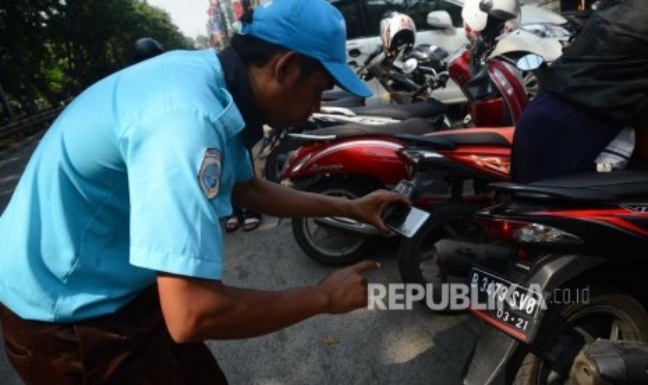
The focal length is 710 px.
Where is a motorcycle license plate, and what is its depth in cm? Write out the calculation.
Location: (506, 304)
Opposite edges: (470, 281), (538, 325)
Apparent size = √((538 - 470)² + (325 - 281)²) = 81 px
Actual size ≈ 19.6 cm
Depth = focal length × actual size / apparent size = 710 × 19.6 / 81 = 171.8 cm
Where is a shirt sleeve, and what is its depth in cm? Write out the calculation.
Location: (174, 194)
Opposite edges: (170, 113), (180, 274)
Apparent size = √((180 - 170)² + (274 - 113)²) = 161 px
Actual size ≈ 28.5 cm
Depth = focal length × actual size / apparent size = 710 × 28.5 / 161 = 125.7 cm
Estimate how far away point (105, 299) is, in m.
1.437
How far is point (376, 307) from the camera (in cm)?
246.5
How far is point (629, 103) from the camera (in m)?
1.776
